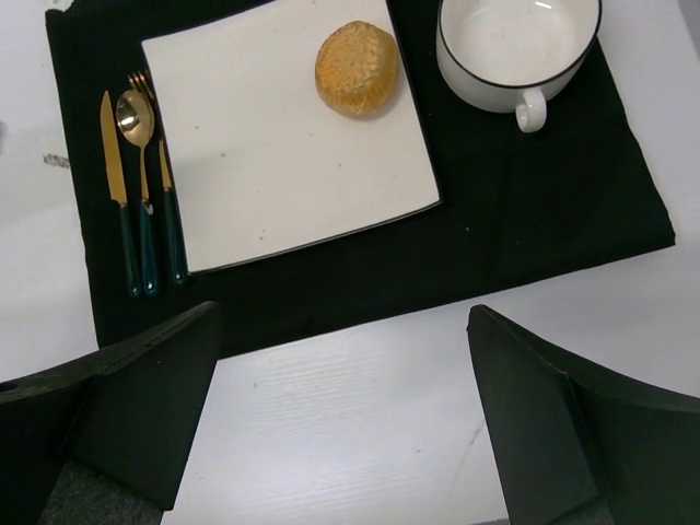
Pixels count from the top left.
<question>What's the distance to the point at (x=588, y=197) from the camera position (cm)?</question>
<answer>31.1cm</answer>
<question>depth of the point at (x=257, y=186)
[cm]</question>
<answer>35.4cm</answer>
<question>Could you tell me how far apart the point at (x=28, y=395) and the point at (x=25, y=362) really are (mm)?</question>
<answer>419mm</answer>
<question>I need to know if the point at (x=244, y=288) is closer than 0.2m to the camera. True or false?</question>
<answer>false</answer>
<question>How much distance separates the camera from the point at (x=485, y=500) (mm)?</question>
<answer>317mm</answer>
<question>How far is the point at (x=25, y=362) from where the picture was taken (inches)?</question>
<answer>15.5in</answer>
